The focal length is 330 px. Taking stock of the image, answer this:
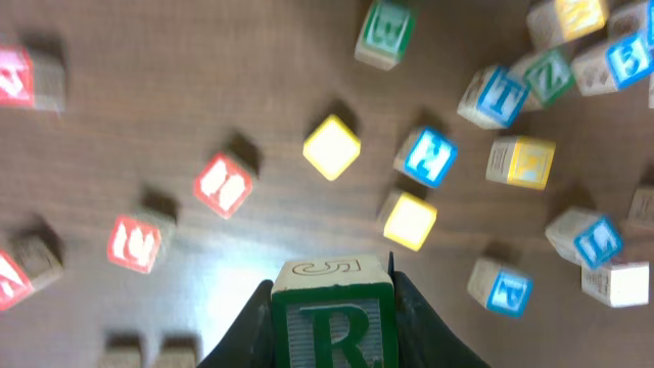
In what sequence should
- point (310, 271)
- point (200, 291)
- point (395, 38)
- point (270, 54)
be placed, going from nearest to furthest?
point (310, 271), point (395, 38), point (270, 54), point (200, 291)

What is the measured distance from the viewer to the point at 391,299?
0.077 metres

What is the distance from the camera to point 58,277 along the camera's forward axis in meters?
0.258

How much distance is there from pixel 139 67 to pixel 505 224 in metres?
0.312

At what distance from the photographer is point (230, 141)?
25.3 centimetres

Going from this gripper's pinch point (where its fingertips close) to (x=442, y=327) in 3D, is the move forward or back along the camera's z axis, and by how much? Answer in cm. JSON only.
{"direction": "back", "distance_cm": 3.0}

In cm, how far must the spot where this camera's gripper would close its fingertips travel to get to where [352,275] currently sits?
2.0

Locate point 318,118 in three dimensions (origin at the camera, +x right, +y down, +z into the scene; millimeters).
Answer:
(-4, -49, 254)

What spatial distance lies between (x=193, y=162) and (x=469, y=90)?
0.218m

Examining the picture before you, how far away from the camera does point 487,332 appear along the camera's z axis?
0.287 meters

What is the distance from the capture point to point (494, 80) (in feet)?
0.749

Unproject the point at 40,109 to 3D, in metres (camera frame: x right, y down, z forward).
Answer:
(-0.208, -0.053, 0.241)

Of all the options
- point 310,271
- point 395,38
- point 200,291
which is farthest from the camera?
point 200,291

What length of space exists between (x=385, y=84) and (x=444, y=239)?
134mm

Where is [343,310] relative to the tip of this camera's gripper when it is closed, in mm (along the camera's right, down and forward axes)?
(5, -6, -21)

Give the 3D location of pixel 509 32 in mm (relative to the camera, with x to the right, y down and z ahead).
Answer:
(144, -117, 256)

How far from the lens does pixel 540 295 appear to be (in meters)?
0.286

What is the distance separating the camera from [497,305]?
0.250 m

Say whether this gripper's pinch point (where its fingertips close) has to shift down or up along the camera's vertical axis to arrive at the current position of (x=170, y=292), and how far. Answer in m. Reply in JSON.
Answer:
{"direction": "down", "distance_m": 0.054}

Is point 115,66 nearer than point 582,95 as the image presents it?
Yes

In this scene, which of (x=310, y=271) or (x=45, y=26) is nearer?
(x=310, y=271)

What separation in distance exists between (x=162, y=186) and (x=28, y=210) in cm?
10.3

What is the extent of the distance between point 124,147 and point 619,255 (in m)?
0.419

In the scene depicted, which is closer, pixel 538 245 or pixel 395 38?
pixel 395 38

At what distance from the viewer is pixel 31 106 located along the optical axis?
0.790ft

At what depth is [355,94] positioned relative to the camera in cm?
25.4

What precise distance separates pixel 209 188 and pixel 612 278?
1.015 ft
